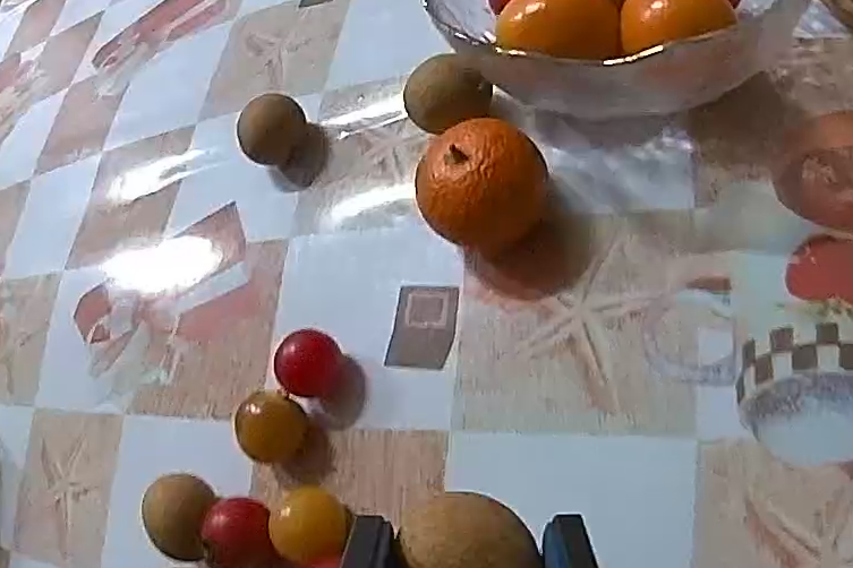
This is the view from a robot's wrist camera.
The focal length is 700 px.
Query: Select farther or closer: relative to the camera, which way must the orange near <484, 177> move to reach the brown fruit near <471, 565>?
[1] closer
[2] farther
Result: [1]
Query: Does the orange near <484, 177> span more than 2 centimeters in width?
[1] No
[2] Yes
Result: [2]
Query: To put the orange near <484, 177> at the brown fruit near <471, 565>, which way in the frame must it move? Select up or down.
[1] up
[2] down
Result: [2]
